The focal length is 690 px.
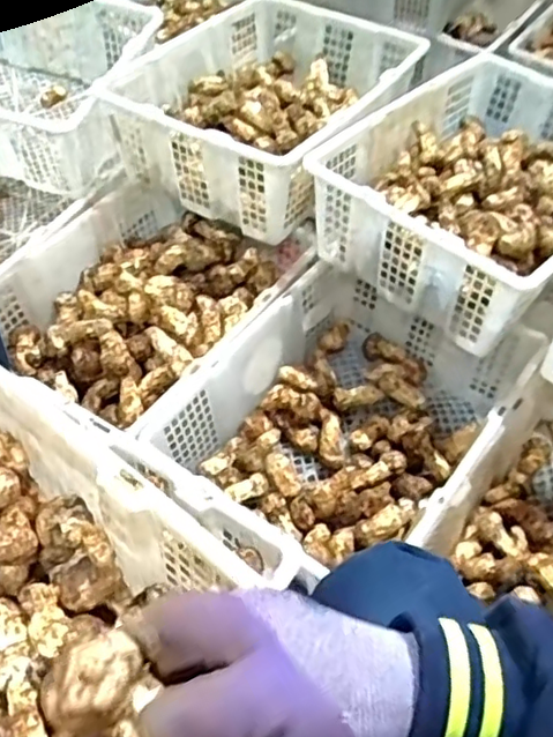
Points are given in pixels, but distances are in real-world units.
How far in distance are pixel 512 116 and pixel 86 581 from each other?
1041 millimetres

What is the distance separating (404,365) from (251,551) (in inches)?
21.84

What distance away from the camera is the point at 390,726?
0.259 metres

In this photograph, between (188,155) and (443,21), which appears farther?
(443,21)

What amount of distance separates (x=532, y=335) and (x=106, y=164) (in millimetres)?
738

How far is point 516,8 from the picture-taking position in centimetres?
178.8

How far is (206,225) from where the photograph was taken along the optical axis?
1140 mm

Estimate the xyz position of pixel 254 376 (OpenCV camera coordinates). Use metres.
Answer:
(-0.033, 0.011, 1.028)

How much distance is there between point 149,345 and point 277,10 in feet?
2.184

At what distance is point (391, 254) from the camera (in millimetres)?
923

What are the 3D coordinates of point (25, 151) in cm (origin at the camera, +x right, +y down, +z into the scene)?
(-38.8, -33.5, 106.4)

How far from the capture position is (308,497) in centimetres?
91.8

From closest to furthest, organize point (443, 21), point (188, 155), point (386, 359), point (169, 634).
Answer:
point (169, 634), point (188, 155), point (386, 359), point (443, 21)

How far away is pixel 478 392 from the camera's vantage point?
3.550 ft

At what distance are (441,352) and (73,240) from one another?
1.994ft

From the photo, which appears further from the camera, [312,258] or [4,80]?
[4,80]

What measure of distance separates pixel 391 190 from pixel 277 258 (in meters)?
0.220

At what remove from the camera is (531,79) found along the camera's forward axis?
1.112m

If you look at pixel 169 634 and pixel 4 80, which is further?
pixel 4 80

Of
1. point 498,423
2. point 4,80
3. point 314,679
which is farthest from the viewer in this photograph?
point 4,80

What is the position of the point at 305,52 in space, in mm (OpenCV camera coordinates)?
(52, -575, 1256)

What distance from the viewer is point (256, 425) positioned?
1.005 meters

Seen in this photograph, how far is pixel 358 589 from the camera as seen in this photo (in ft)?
1.461
